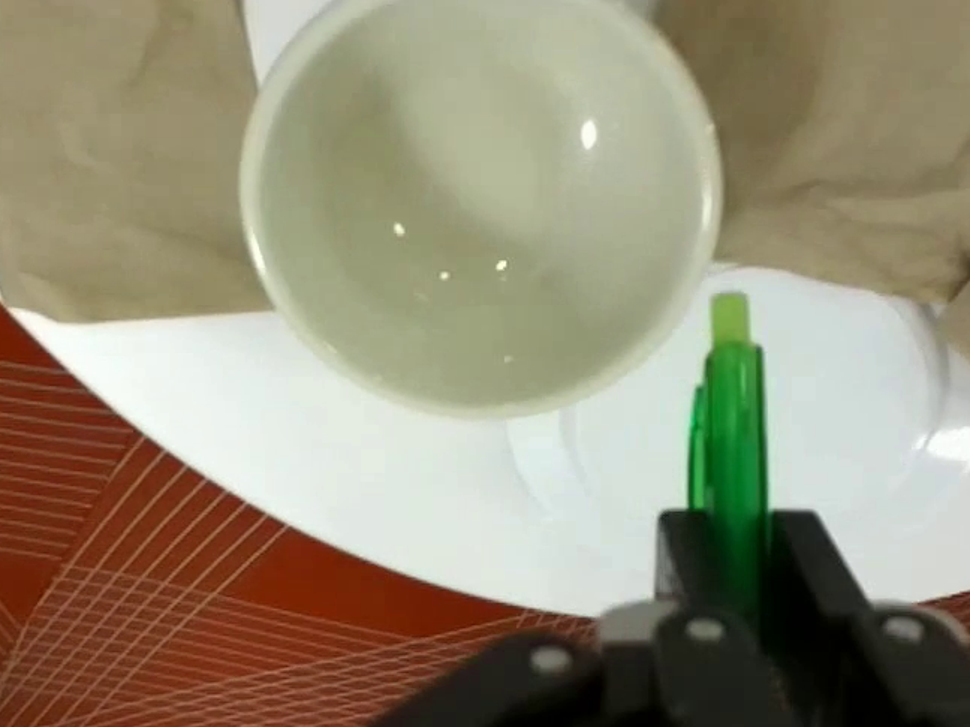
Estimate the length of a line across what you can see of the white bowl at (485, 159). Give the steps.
Actual span ≈ 12.9 cm
Edges: (240, 190), (720, 190)
Span in the image = 720 - 240 = 480 px
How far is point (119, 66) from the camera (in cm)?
33.2
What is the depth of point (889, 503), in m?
0.437
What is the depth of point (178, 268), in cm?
36.6
